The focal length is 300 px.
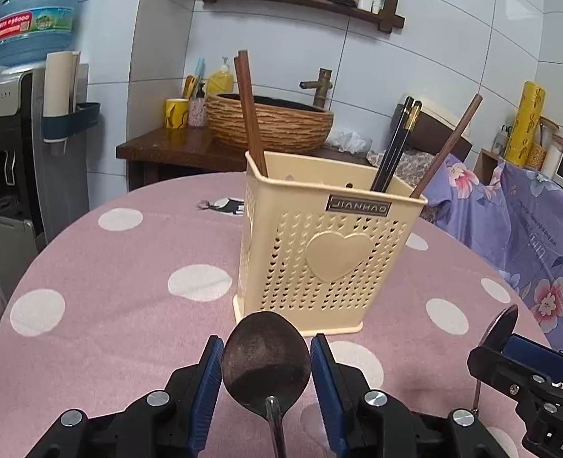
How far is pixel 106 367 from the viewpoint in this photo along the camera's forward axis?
7.78 inches

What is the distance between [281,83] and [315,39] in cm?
22.4

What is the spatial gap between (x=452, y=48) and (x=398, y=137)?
3.512 feet

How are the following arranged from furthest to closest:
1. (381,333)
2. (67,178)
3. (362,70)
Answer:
(362,70)
(67,178)
(381,333)

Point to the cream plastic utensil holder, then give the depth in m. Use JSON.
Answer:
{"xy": [327, 252], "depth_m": 0.225}

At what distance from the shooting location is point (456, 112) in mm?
1020

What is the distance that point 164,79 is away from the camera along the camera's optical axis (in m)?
0.896

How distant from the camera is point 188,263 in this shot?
341mm

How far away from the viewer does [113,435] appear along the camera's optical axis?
0.053 m

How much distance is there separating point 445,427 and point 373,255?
0.186 meters

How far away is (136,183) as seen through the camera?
0.871 metres

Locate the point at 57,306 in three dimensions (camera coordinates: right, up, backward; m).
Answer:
(-0.230, -0.073, -0.236)

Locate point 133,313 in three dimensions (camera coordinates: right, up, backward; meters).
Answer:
(-0.144, -0.079, -0.257)

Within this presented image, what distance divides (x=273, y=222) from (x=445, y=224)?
2.156 feet

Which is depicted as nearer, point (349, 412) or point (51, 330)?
point (349, 412)

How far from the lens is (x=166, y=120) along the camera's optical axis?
3.207ft

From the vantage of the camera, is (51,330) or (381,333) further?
(381,333)

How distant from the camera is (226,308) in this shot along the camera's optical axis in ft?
0.951

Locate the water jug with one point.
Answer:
(38, 4)

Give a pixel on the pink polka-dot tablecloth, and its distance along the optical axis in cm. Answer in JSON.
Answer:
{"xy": [111, 301], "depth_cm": 26.3}
